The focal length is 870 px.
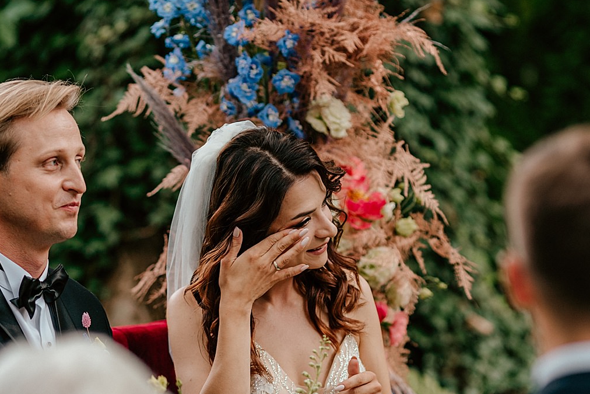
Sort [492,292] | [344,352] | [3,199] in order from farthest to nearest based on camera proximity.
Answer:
1. [492,292]
2. [344,352]
3. [3,199]

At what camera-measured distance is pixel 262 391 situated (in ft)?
8.99

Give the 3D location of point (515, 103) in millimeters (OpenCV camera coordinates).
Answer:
(1767, -750, 6993)

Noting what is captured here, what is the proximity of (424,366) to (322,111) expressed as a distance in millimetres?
2655

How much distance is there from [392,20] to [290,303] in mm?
1052

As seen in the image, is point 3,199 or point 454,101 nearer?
point 3,199

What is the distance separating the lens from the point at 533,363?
5.86 meters

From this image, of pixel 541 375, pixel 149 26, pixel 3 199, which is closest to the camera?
pixel 541 375

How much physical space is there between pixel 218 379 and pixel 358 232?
85 cm

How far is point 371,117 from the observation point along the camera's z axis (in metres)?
3.37

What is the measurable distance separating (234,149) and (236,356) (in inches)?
26.4

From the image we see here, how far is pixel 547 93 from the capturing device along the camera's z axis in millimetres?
7311

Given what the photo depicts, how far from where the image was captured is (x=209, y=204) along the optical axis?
2871 mm

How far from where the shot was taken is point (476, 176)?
572cm

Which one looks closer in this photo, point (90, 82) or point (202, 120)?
point (202, 120)

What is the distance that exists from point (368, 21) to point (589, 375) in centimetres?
208

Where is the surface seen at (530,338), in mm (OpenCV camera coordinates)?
(1636, 981, 5997)

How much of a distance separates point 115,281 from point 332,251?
1.86 meters

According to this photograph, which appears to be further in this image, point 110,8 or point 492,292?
point 492,292

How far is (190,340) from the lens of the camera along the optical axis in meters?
2.79

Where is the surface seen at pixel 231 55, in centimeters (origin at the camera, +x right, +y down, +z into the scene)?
(-22, -49, 305)

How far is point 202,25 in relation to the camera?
312 cm

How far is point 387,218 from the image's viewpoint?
123 inches
